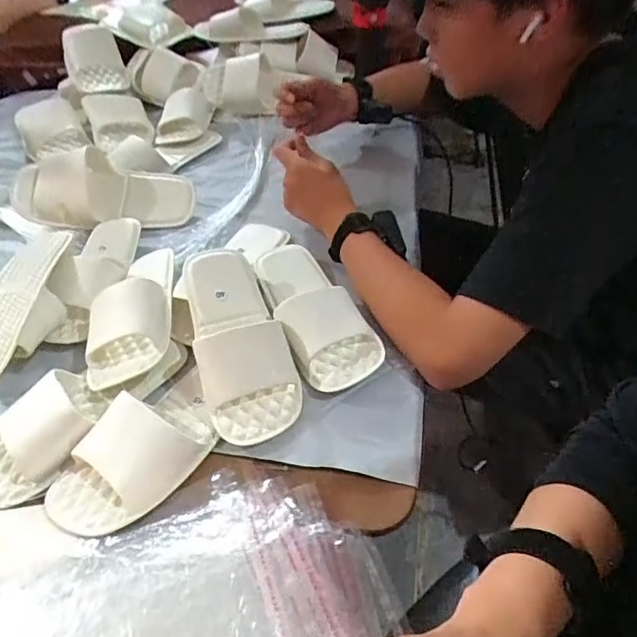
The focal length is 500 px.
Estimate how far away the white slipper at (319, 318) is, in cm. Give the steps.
Edges: (270, 250), (358, 383)
Physical span across the view ≈ 19.3 cm
Apparent span = √((358 - 270)² + (383 - 250)²) = 159 px
Depth = focal length · physical span / apparent span = 500 · 19.3 / 159 = 60.7 cm
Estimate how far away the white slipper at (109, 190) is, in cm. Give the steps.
Edges: (12, 187), (194, 187)
Physical span across the view ≈ 27.5 cm
Apparent span = 194 - 12 = 182 px
Depth = focal length · physical span / apparent span = 500 · 27.5 / 182 = 75.5 cm
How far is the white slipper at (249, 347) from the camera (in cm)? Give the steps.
Edges: (204, 251), (269, 439)
Physical span across the view ≈ 21.7 cm
Apparent span = √((269 - 204)² + (439 - 251)²) = 199 px
Depth = focal length · physical span / apparent span = 500 · 21.7 / 199 = 54.5 cm
